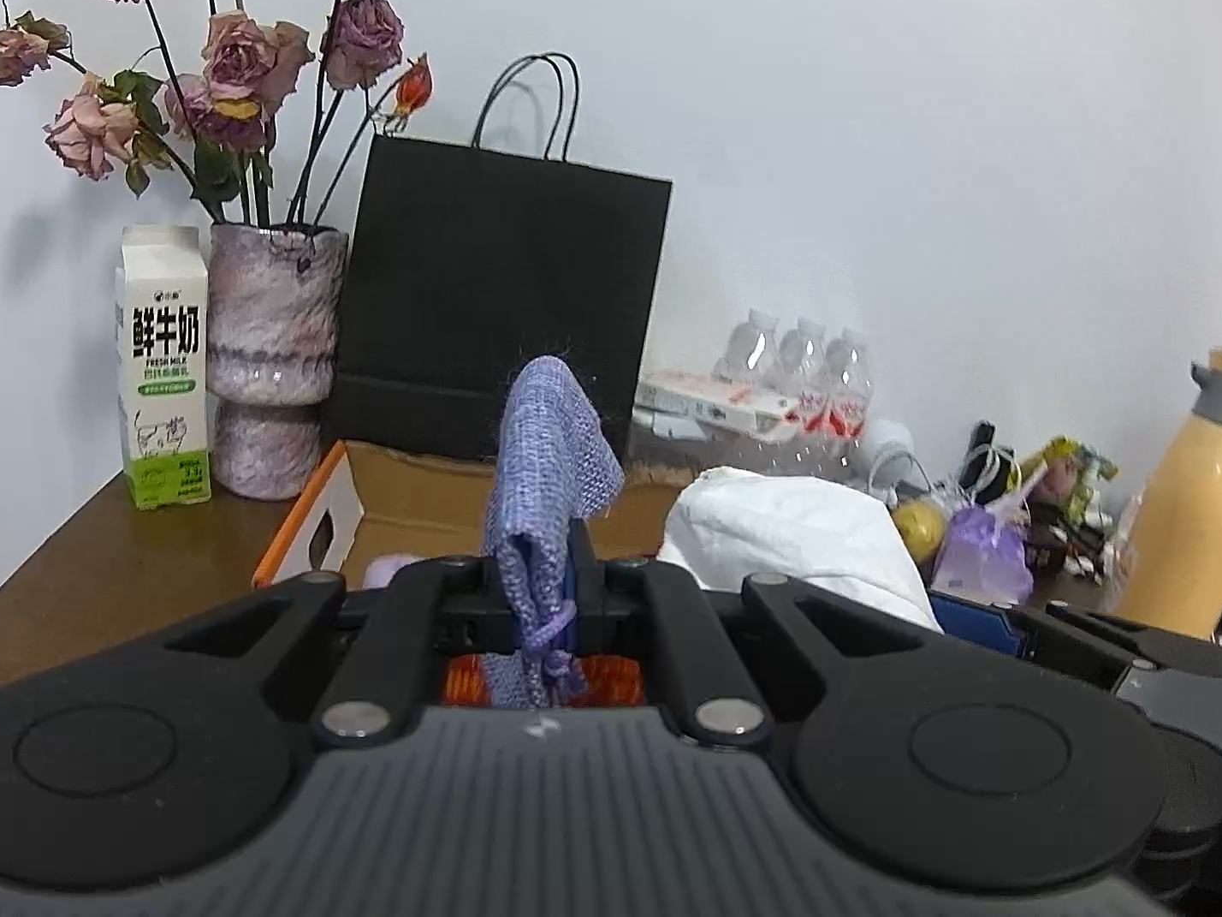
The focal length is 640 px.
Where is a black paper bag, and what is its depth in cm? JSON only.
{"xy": [506, 300], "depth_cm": 52.6}
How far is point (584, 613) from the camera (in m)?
0.099
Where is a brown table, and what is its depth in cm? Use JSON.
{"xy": [77, 574], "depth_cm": 35.7}
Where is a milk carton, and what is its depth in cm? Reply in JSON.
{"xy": [163, 368], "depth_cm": 45.6}
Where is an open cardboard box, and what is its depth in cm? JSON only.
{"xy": [411, 498], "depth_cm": 54.0}
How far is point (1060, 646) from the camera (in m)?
0.133
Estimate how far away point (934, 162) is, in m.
0.657
